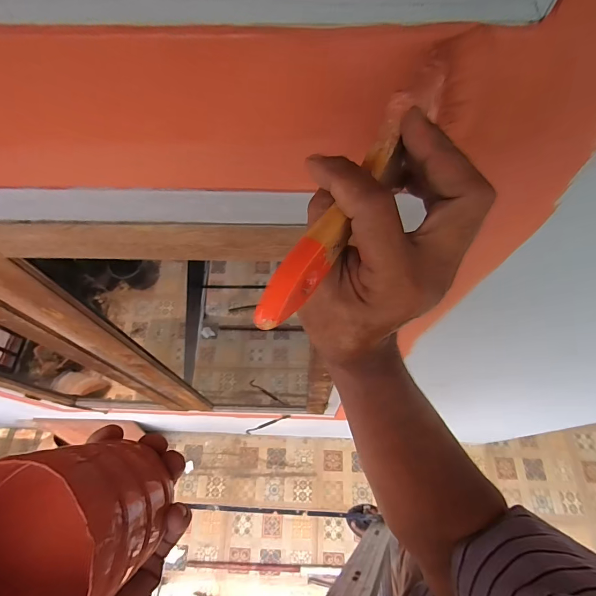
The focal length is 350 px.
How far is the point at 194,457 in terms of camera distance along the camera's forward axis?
2053 mm

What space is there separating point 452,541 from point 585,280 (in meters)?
1.84

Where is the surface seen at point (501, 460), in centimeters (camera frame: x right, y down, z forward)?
(116.5, 92.9, 203.0)

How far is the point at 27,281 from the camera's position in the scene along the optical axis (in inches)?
18.75

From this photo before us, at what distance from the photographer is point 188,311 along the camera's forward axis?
1.31 m

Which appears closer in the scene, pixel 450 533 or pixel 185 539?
pixel 450 533

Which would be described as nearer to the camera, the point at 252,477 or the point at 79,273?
the point at 252,477

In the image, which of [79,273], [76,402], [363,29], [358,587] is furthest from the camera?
[79,273]

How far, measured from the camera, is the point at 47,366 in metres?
2.36

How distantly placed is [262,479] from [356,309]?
2.10 meters

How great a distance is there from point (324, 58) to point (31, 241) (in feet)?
1.20

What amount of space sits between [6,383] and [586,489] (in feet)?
9.06

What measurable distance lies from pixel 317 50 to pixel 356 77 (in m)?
0.03

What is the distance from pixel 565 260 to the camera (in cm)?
173.5

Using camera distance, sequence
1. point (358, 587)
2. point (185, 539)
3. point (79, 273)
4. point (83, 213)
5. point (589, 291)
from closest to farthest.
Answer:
1. point (83, 213)
2. point (358, 587)
3. point (589, 291)
4. point (185, 539)
5. point (79, 273)

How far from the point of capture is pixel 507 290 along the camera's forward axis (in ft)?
6.77

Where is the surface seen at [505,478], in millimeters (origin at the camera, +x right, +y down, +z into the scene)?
(1160, 1007, 1978)

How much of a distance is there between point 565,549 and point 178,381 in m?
0.93

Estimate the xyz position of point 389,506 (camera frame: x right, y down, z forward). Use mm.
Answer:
(75, 172, 293)

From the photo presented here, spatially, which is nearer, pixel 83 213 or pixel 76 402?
pixel 83 213

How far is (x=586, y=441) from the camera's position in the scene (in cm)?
206.1

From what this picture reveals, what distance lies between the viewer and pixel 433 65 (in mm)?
188

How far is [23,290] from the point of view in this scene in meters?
0.50
